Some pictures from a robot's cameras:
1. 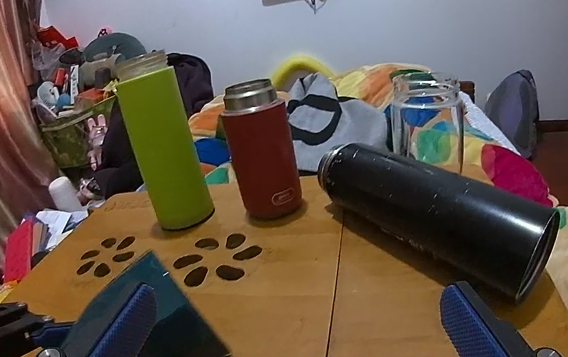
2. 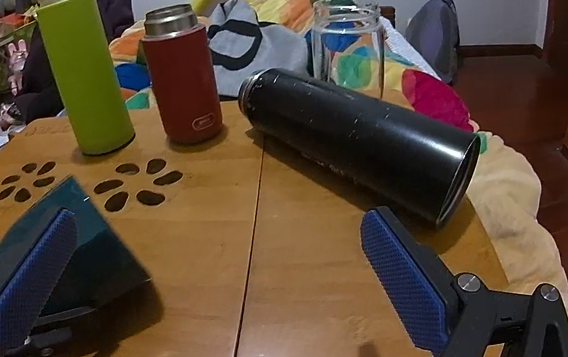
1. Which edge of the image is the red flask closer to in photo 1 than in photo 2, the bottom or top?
bottom
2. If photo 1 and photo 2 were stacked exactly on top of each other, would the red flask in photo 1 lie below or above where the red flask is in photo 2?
below
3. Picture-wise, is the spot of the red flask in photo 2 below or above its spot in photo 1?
above
